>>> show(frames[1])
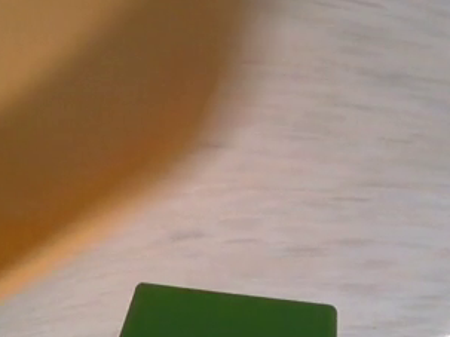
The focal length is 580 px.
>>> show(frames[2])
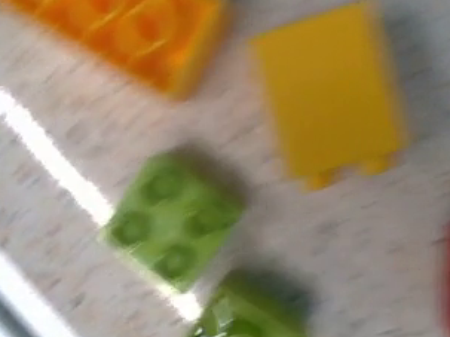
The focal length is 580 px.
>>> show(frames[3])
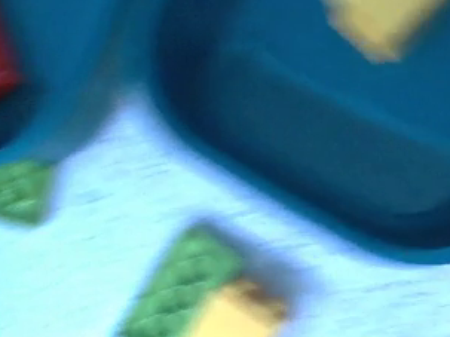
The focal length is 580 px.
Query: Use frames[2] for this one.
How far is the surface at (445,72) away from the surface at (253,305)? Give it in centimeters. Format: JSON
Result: {"estimate_cm": 9}
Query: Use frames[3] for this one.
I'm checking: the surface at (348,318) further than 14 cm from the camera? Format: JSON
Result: {"estimate": true}
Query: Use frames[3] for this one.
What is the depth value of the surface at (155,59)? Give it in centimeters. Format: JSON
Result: {"estimate_cm": 24}
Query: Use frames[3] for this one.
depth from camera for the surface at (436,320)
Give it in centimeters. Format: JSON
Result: {"estimate_cm": 25}
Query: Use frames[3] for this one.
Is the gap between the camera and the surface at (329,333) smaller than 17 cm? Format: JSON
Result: {"estimate": false}
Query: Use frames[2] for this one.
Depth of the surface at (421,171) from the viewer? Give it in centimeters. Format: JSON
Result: {"estimate_cm": 18}
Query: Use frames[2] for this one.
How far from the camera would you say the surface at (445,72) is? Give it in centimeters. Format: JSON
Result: {"estimate_cm": 17}
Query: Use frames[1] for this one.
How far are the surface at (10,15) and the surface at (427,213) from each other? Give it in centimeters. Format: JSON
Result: {"estimate_cm": 15}
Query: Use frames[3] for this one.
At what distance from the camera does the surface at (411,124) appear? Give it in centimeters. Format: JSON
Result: {"estimate_cm": 26}
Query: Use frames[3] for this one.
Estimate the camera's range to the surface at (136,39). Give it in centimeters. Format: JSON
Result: {"estimate_cm": 23}
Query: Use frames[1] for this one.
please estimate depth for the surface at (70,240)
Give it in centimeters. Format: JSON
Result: {"estimate_cm": 15}
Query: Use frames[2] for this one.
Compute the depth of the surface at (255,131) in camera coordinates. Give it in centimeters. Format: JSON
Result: {"estimate_cm": 18}
